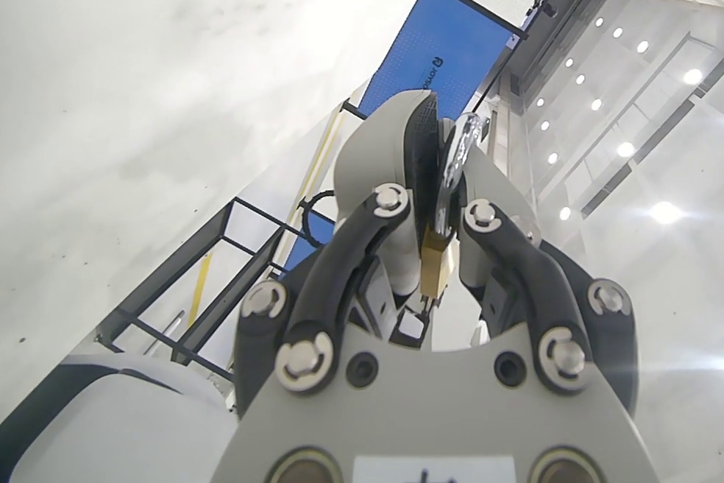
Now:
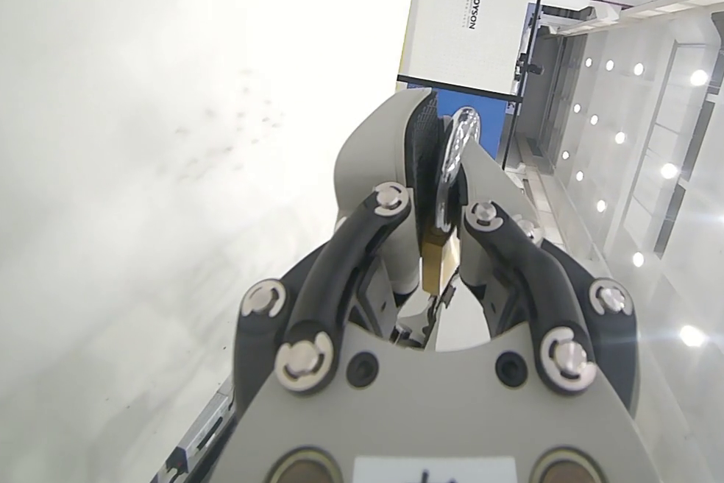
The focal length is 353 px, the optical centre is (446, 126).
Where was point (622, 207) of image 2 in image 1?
[570, 166]
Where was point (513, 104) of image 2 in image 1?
[516, 38]
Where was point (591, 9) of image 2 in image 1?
out of view
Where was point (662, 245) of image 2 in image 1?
[590, 209]
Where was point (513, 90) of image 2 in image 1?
[521, 25]
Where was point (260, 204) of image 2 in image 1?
[271, 75]
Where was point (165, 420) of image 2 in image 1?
[126, 269]
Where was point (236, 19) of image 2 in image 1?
out of view
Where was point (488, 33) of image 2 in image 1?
out of view
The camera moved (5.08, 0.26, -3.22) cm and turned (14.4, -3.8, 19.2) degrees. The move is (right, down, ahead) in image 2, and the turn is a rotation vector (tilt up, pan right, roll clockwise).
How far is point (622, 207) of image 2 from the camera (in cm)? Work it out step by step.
In image 1: (570, 166)
Lens distortion: small
Corrected for the turn = (570, 166) rotated by (-14.4, 3.8, -19.2) degrees = (626, 209)
Shift in x = 626 - 622 = 4 px, too small to triangulate
Depth ≈ 957.7 cm
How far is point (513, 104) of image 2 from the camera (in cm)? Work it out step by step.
In image 1: (516, 38)
Lens distortion: small
Corrected for the turn = (516, 38) rotated by (-14.4, 3.8, -19.2) degrees = (520, 105)
Shift in x = 520 - 513 = 7 px, too small to triangulate
Depth ≈ 316.5 cm
